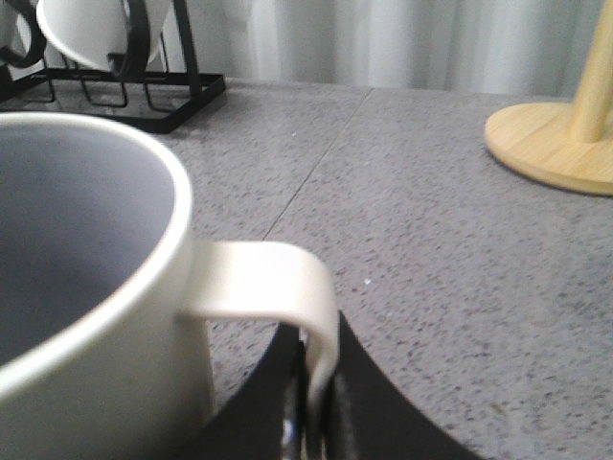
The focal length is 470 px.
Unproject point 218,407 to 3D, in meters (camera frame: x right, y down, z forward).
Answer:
(-0.031, 0.068, 0.171)

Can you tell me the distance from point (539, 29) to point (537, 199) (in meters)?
0.229

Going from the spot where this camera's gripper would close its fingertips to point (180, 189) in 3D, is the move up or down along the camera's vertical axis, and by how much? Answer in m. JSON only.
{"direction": "up", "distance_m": 0.037}

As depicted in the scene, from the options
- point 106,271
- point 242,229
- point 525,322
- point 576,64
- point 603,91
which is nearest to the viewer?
point 106,271

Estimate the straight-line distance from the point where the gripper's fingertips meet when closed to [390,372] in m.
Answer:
0.078

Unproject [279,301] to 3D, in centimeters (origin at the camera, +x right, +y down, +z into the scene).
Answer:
(-0.4, 1.3, 7.6)

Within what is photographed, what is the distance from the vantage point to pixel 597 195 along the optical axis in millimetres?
288

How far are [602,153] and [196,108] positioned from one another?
1.060 feet

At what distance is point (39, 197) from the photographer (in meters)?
0.108

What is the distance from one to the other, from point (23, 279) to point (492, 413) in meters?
0.153

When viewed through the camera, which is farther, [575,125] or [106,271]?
[575,125]

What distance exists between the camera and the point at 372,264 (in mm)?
239

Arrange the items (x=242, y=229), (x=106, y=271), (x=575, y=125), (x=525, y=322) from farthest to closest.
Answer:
(x=575, y=125) > (x=242, y=229) > (x=525, y=322) > (x=106, y=271)

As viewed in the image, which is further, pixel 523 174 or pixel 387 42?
pixel 387 42

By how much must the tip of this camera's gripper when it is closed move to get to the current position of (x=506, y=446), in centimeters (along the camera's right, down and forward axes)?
(6.4, 4.3, 4.0)

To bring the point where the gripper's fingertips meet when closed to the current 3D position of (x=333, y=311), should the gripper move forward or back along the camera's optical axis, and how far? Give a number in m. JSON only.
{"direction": "back", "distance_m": 0.034}

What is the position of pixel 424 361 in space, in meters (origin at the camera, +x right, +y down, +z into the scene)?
(0.048, 0.056, 0.187)

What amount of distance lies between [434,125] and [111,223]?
0.330 m

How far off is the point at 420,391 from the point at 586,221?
158 millimetres

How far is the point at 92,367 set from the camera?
60mm

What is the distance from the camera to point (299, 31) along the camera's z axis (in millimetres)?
513

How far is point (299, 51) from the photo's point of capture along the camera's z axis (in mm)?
524

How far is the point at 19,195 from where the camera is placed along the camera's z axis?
0.349ft

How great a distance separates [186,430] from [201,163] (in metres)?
0.270

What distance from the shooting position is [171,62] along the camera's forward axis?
1.725 feet

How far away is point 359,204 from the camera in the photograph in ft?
0.950

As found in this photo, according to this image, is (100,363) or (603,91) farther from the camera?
(603,91)
